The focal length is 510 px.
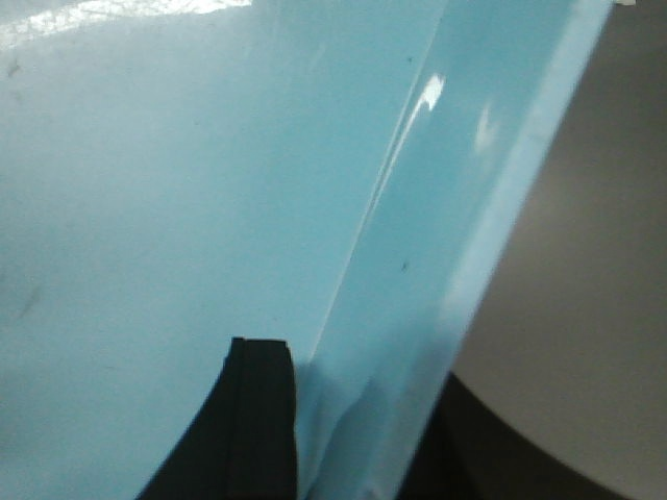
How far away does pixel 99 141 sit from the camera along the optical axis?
145 millimetres

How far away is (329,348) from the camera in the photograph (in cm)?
14.0

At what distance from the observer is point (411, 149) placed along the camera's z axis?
5.23 inches

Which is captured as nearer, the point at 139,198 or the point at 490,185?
the point at 490,185

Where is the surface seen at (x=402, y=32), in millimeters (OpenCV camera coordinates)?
(19, -54, 138)

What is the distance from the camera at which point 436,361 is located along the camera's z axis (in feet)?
0.268

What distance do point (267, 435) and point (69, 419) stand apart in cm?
10.4

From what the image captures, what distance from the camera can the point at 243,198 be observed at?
0.161 metres

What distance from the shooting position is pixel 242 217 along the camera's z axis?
0.162 m

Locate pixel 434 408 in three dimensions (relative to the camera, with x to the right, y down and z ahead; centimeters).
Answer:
(1.6, 2.7, 8.0)

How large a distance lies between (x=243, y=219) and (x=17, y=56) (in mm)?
73

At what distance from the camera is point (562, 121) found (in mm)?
291

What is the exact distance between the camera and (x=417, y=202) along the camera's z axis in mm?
117

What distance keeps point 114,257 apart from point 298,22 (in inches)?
3.29

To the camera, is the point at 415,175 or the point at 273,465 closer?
the point at 273,465

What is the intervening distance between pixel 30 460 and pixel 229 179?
3.88 inches

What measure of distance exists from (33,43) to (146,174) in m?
0.042

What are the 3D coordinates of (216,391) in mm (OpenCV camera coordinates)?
(-20, 28, 91)

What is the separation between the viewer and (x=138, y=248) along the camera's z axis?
0.148 m

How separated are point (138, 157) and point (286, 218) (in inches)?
1.79

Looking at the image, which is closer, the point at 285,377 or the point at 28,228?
the point at 285,377
